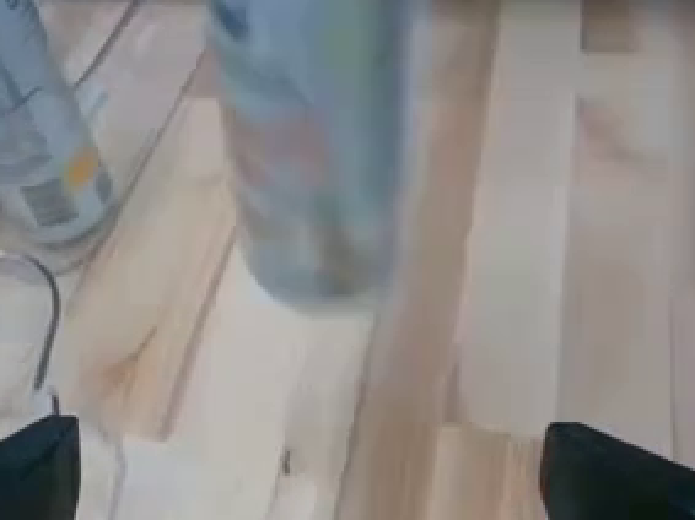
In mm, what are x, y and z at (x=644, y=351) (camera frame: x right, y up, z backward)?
(121, -39, -346)

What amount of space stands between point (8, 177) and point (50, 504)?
30.3 centimetres

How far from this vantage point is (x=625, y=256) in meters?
0.378

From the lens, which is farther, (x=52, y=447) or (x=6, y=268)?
(x=6, y=268)

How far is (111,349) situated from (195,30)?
0.238 m

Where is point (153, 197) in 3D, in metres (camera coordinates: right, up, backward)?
(-0.105, 0.033, -0.420)

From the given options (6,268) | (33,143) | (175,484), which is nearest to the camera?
(175,484)

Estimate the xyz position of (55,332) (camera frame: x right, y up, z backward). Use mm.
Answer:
(-142, -35, -369)

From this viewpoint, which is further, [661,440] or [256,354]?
[256,354]

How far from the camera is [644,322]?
35.5 cm

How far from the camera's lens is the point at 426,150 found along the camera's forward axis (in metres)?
0.427

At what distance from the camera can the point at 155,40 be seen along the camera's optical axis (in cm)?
50.4

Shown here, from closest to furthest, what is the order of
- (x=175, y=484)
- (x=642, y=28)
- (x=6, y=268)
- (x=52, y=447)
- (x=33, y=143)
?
(x=52, y=447) < (x=175, y=484) < (x=33, y=143) < (x=6, y=268) < (x=642, y=28)

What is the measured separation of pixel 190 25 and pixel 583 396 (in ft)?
1.098

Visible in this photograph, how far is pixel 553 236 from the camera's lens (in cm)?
38.6

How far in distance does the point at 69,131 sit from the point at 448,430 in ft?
0.710

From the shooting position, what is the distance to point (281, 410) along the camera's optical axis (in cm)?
33.7

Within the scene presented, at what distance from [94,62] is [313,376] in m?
0.273

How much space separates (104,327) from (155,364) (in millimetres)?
36

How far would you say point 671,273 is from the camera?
1.216 ft

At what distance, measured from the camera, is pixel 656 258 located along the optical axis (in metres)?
0.376

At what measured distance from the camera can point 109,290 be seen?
38.3 centimetres

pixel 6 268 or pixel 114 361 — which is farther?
pixel 6 268
